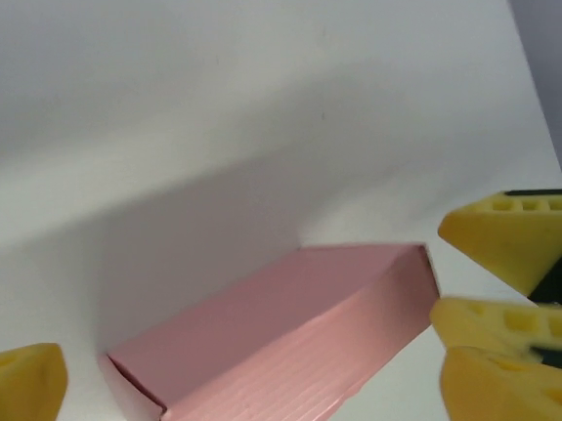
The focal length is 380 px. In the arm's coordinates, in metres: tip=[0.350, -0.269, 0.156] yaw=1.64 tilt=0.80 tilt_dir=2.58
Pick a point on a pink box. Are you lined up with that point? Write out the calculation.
Pink box: at (245, 370)
Spot straight below the gripper: (123, 318)
Gap right in the picture ≈ 0.021 m
Gap up in the picture ≈ -0.011 m
Picture right, in the arm's axes = (cos(yaw), sin(yaw)) = (cos(1.64), sin(1.64)) = (-0.069, 0.998)
Picture up, in the arm's axes = (-sin(yaw), cos(yaw)) = (-0.998, -0.069)
Move = gap right · picture right + gap up · picture up = 0.021 · (-0.069, 0.998) + (-0.011) · (-0.998, -0.069) = (0.010, 0.022) m
Target = tip + move = (0.350, -0.269) + (0.010, 0.022) = (0.360, -0.247) m
Distance to move = √(0.010² + 0.022²) = 0.024 m
Lined up (within 0.02 m)? 0.024 ≥ 0.02, so no
